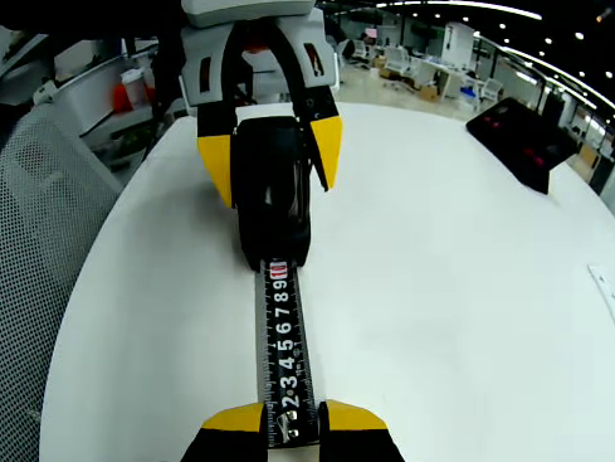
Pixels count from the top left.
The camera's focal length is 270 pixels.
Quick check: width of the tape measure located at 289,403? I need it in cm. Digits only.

2.5

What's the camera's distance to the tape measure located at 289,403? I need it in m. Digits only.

0.114

